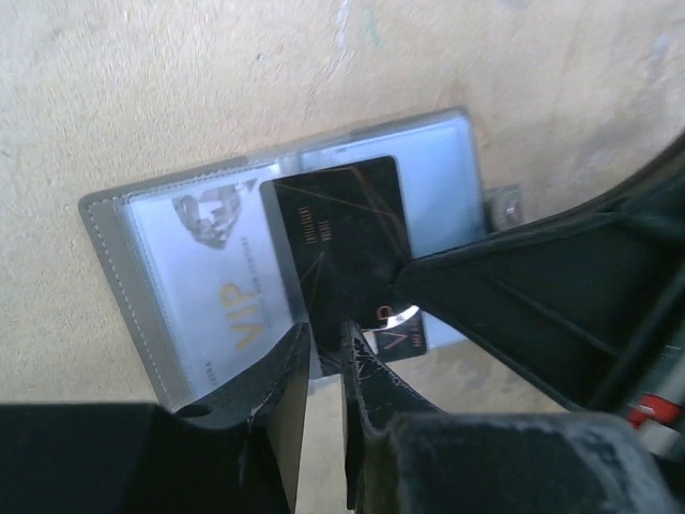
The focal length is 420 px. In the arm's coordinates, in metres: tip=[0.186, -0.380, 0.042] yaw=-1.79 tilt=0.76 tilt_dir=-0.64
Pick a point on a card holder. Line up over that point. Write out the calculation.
Card holder: at (193, 268)
Going straight down, the gripper lands at: (307, 314)
Gap right in the image ≈ -0.042 m
Gap up in the image ≈ 0.020 m
Image right, in the arm's axes = (cos(yaw), sin(yaw)) = (cos(-1.79), sin(-1.79)) = (-0.217, -0.976)
Image up, in the arm's axes = (-sin(yaw), cos(yaw)) = (0.976, -0.217)
Move = gap right * image right + gap up * image up = -0.042 * (-0.217, -0.976) + 0.020 * (0.976, -0.217) = (0.029, 0.037) m
New position = tip + move = (0.186, -0.380) + (0.029, 0.037) = (0.215, -0.343) m
Distance to move = sqrt(0.029^2 + 0.037^2) = 0.047 m
Lined up to begin with (within 0.02 m)? 0.047 >= 0.02, so no
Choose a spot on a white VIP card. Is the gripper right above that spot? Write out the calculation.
White VIP card: at (230, 289)
Going straight down, the gripper lands at: (307, 314)
Gap right in the image ≈ -0.029 m
Gap up in the image ≈ 0.012 m
Image right, in the arm's axes = (cos(yaw), sin(yaw)) = (cos(-1.79), sin(-1.79)) = (-0.217, -0.976)
Image up, in the arm's axes = (-sin(yaw), cos(yaw)) = (0.976, -0.217)
Move = gap right * image right + gap up * image up = -0.029 * (-0.217, -0.976) + 0.012 * (0.976, -0.217) = (0.018, 0.026) m
New position = tip + move = (0.186, -0.380) + (0.018, 0.026) = (0.204, -0.354) m
Distance to move = sqrt(0.018^2 + 0.026^2) = 0.032 m
Lined up (within 0.02 m)? 0.032 >= 0.02, so no
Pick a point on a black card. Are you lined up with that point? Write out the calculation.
Black card: at (332, 230)
Going straight down, the gripper lands at: (307, 314)
Gap right in the image ≈ 0.010 m
Gap up in the image ≈ 0.034 m
Image right, in the arm's axes = (cos(yaw), sin(yaw)) = (cos(-1.79), sin(-1.79)) = (-0.217, -0.976)
Image up, in the arm's axes = (-sin(yaw), cos(yaw)) = (0.976, -0.217)
Move = gap right * image right + gap up * image up = 0.010 * (-0.217, -0.976) + 0.034 * (0.976, -0.217) = (0.031, -0.017) m
New position = tip + move = (0.186, -0.380) + (0.031, -0.017) = (0.217, -0.397) m
Distance to move = sqrt(0.031^2 + (-0.017)^2) = 0.035 m
Lined up (within 0.02 m)? 0.035 >= 0.02, so no
